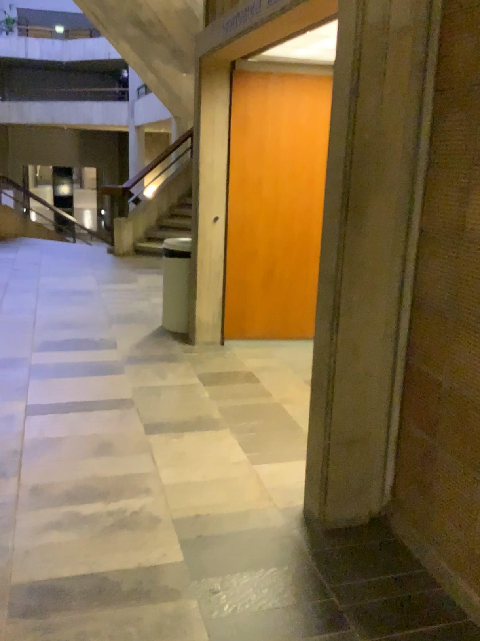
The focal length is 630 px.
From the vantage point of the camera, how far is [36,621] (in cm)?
199

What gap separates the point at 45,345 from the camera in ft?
14.8

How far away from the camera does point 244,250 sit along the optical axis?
473 centimetres

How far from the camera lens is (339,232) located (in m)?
2.29

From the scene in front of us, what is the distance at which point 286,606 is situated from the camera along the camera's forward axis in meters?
2.11

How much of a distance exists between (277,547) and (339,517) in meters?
0.31

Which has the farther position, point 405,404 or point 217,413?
point 217,413

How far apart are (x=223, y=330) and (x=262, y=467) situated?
194 centimetres

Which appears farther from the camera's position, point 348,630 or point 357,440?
point 357,440

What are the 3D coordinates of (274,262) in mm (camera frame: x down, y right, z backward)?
(-444, 260, -4798)

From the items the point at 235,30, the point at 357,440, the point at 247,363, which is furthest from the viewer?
the point at 247,363

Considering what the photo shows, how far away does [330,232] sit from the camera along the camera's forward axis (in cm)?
230

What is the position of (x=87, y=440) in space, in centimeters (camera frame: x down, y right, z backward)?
(59, -75, -317)

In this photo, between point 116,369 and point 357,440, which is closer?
point 357,440

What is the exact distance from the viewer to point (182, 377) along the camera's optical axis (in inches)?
160

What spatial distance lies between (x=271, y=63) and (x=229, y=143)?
62 centimetres

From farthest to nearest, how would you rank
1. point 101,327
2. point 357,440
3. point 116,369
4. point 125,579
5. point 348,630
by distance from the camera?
point 101,327
point 116,369
point 357,440
point 125,579
point 348,630

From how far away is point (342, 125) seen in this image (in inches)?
85.4

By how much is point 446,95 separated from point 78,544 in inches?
81.8

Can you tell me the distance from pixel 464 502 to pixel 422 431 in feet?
1.04

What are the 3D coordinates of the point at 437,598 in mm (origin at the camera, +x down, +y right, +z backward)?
(943, 674, -2203)

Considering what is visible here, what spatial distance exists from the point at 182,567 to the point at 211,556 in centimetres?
13

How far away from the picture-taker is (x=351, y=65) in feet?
6.94
